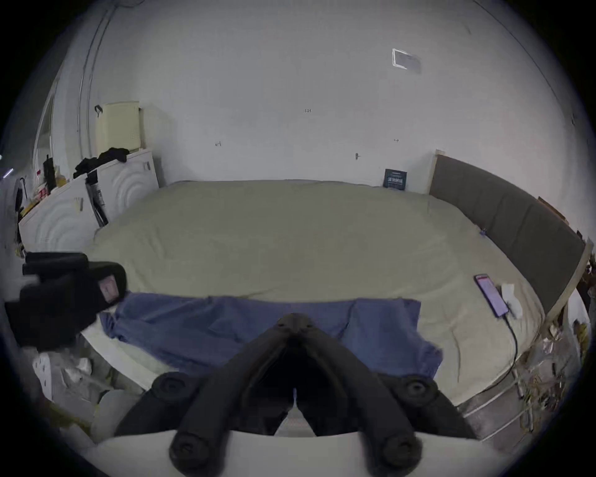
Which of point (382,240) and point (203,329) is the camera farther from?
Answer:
Point (382,240)
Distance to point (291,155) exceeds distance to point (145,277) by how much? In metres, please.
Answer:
0.755 m
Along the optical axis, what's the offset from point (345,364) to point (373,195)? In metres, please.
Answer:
0.826 m
